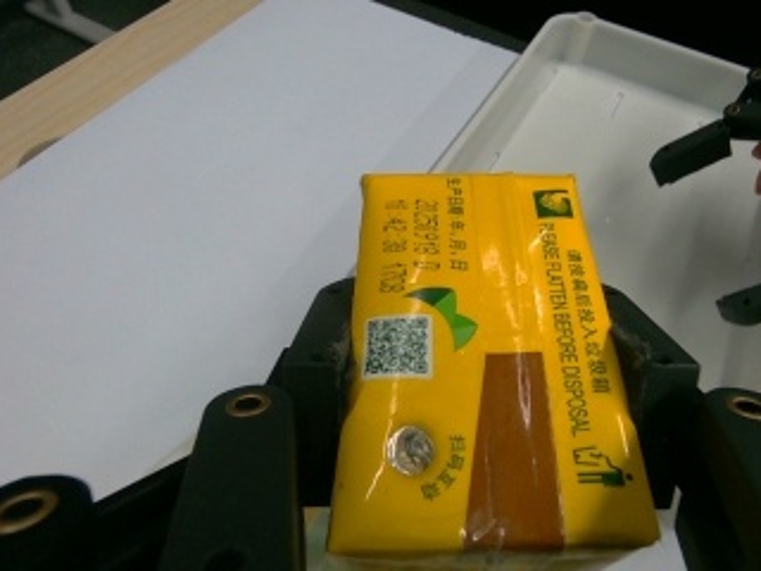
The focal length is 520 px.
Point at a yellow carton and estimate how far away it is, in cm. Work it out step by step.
Pixel: (488, 367)
Endpoints: (355, 365), (617, 365)
Size in the image = 617 − 355 = 262 px
Actual size ≈ 4.2 cm
Distance = focal length × actual size / size in the image = 520 × 4.2 / 262 = 8.3 cm
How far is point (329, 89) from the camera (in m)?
0.391
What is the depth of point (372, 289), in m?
0.088
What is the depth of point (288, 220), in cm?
32.0
